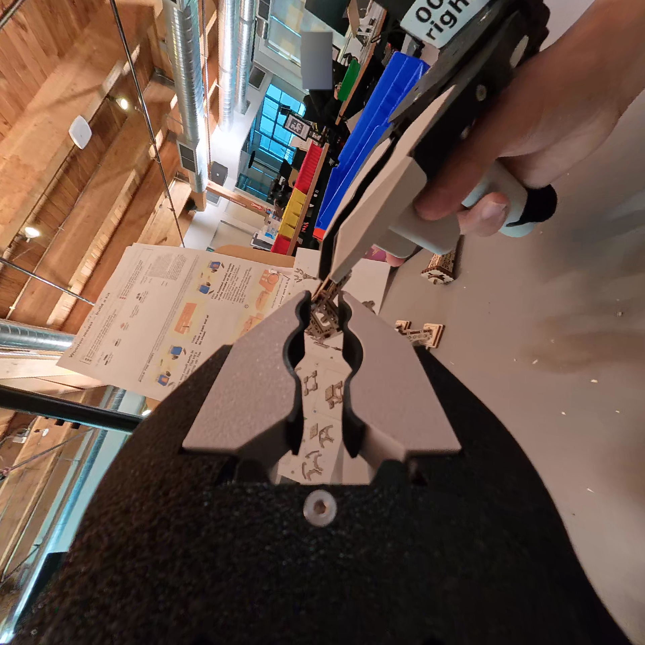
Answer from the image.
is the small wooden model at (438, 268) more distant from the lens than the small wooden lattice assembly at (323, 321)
yep
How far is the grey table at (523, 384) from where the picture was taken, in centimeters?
18.7 cm
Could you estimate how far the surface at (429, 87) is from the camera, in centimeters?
14.3 cm
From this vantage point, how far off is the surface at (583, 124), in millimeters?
140 mm
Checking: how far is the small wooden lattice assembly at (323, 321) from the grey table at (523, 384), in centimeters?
15.0 cm
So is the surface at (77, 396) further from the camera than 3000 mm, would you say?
yep
